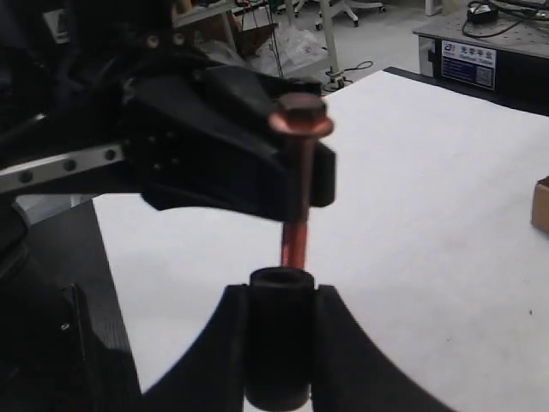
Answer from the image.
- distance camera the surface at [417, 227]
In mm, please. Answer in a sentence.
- The z-distance from the camera to the surface at [417, 227] is 474 millimetres.
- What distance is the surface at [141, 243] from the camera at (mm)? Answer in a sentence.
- The distance from the camera to the surface at [141, 243] is 576 millimetres.
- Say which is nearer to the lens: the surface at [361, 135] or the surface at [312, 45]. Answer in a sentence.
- Between the surface at [312, 45] and the surface at [361, 135], the nearer to the camera turns out to be the surface at [361, 135].
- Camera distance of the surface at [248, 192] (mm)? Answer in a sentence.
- The surface at [248, 192] has a depth from the camera of 153 millimetres.
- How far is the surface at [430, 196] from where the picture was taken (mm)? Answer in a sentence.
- From the look of it, the surface at [430, 196] is 513 millimetres from the camera.
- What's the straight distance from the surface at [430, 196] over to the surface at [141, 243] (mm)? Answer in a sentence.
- In the real scene, the surface at [430, 196] and the surface at [141, 243] are separated by 386 millimetres, point to point.
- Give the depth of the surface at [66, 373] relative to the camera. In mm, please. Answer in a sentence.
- The surface at [66, 373] appears at a camera distance of 412 millimetres.
